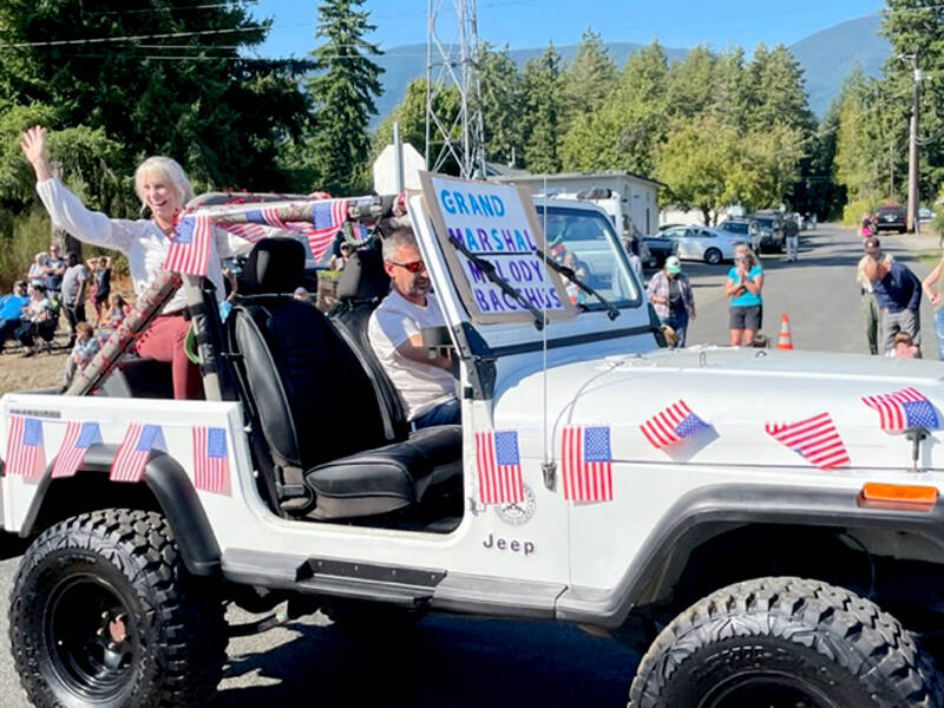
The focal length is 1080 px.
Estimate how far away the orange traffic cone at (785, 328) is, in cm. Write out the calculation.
Opposite edges: (784, 312), (784, 350)
True size ≈ 34.8 cm
Size in pixels = 350 − 312 = 38 px
Distance from the camera = focal length × true size ÷ size in pixels = 1080 × 34.8 ÷ 38 = 989.1 cm
